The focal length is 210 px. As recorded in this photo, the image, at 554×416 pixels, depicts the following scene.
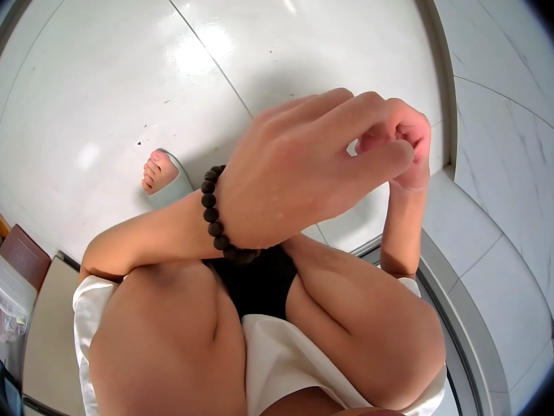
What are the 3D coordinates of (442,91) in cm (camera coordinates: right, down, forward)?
(48.7, -33.1, 41.0)

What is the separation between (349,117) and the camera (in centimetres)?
9.2

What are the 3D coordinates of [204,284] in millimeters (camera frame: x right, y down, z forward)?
(-77, 83, 210)

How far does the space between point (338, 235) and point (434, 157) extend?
0.467 metres

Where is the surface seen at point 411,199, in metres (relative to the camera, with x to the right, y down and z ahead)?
(0.173, -0.010, 0.236)

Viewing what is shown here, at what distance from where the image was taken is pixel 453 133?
1.636ft

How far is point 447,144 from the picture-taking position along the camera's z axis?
52.5cm

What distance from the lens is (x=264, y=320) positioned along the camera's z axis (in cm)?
17.9

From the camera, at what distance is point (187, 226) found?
0.513ft

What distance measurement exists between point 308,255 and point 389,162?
11.03 inches

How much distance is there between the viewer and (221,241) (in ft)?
0.439

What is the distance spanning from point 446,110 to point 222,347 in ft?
2.487

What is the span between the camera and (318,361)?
0.508ft

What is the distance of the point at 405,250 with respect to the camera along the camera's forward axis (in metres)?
0.312

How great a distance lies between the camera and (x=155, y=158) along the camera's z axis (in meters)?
0.368
